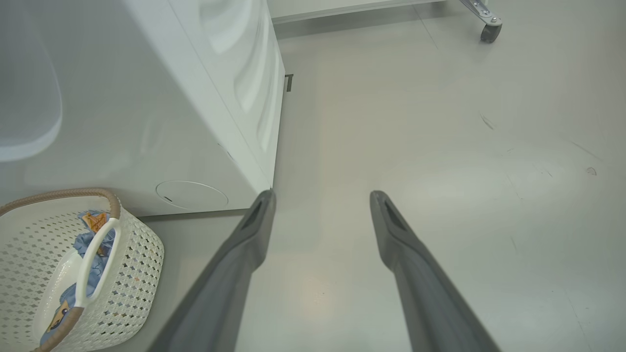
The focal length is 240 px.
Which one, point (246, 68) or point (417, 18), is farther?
point (417, 18)

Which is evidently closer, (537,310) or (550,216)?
(537,310)

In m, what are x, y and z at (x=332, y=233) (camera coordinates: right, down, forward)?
(0.043, 0.069, 0.427)

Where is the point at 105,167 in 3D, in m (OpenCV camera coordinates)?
(-0.275, -0.038, 0.327)

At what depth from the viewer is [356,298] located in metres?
0.362

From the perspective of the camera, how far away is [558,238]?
355 millimetres

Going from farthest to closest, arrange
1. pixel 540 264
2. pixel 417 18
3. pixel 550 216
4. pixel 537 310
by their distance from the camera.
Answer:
pixel 417 18
pixel 550 216
pixel 540 264
pixel 537 310

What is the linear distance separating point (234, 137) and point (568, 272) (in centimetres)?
51.8

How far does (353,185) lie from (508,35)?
713 mm

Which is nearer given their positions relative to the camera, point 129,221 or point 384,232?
point 384,232

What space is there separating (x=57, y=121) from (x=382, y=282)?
45.8 centimetres

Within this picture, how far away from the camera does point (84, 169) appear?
33.0cm

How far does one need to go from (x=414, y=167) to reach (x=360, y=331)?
0.315 metres

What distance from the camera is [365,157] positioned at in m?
0.511

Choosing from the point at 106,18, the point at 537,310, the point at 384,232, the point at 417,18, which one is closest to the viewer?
the point at 384,232

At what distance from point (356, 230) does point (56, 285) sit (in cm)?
58.3

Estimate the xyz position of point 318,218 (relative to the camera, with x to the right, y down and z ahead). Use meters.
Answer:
(0.019, 0.043, 0.449)

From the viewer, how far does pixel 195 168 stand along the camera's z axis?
1.094 feet

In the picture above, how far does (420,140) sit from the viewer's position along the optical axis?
514 mm

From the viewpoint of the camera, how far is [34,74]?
0.734ft

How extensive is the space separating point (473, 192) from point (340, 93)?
0.411 m

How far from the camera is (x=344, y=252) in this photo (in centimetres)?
40.4

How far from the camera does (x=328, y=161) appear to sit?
52.4 cm
